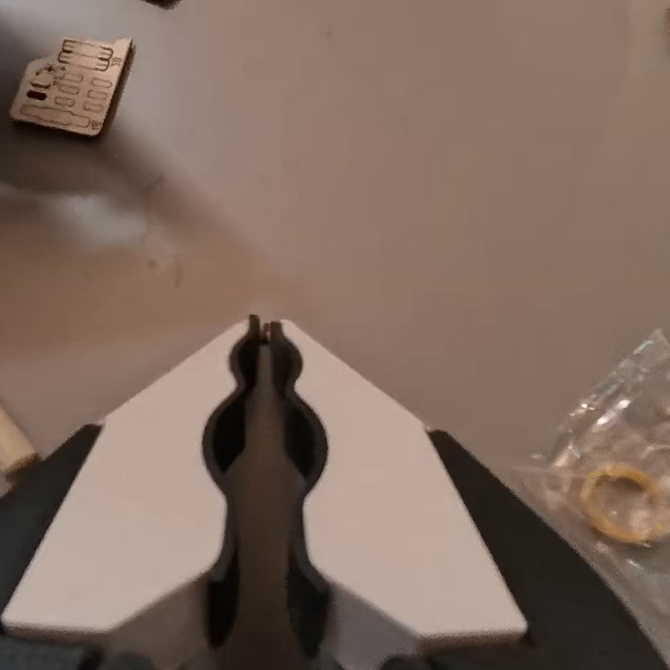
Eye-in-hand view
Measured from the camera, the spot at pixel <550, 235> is 17.9cm away.
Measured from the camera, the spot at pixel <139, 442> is 8.7cm away.
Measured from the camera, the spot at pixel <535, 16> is 20.5cm away.
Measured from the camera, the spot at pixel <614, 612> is 6.9cm away.
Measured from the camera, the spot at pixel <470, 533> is 7.7cm away.
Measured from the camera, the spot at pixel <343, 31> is 19.3cm away.
